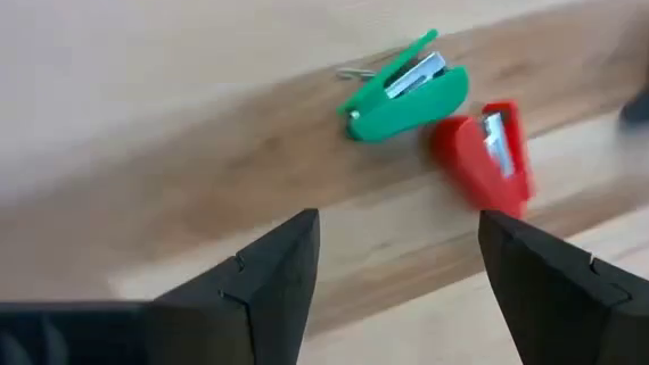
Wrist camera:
how far ahead of the gripper tips is the green mini stapler near (403,91) along its axis
Use meters.
About 0.016 metres.
To point the jaws dead-on at the green mini stapler near (403,91), how much should they move horizontally and vertically in the tool frame? Use meters.
0.001 metres right, 0.038 metres up.
